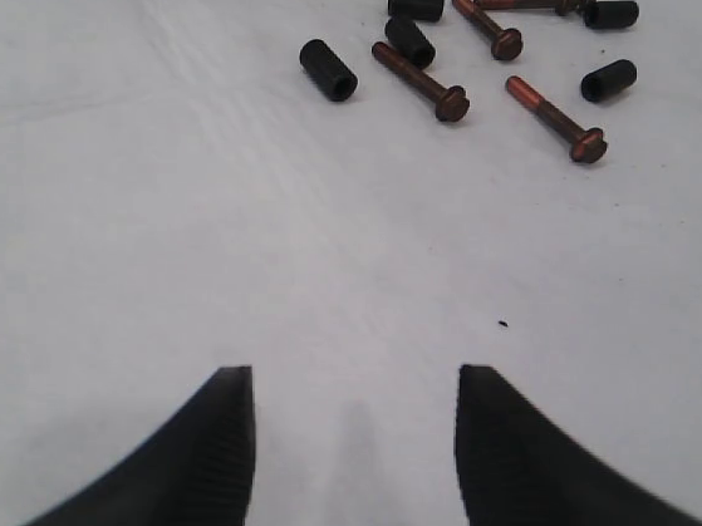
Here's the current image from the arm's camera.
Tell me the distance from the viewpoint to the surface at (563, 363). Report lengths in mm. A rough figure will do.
~238 mm

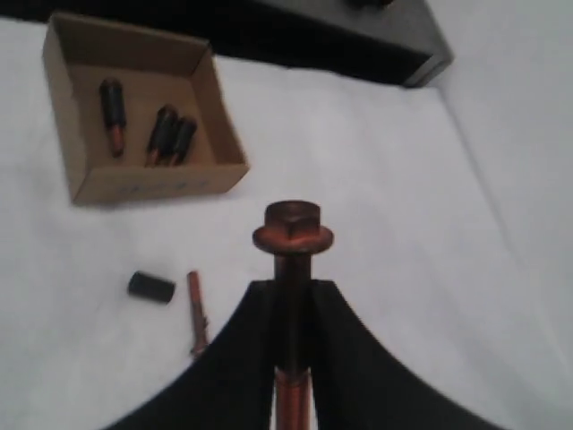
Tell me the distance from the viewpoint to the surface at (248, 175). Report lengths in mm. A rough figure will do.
~451 mm

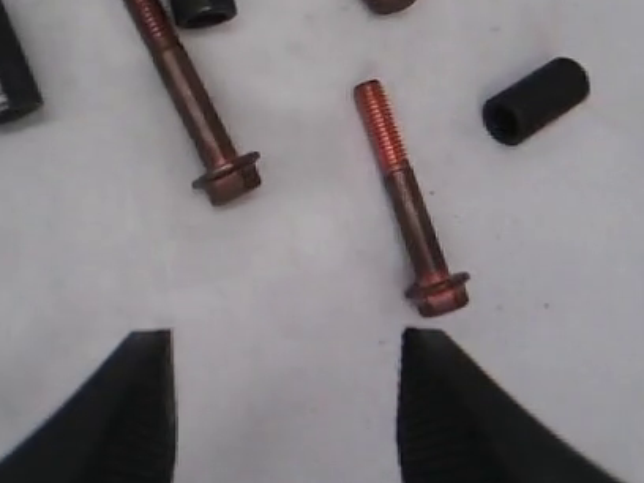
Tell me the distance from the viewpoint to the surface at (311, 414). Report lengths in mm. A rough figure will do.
~213 mm

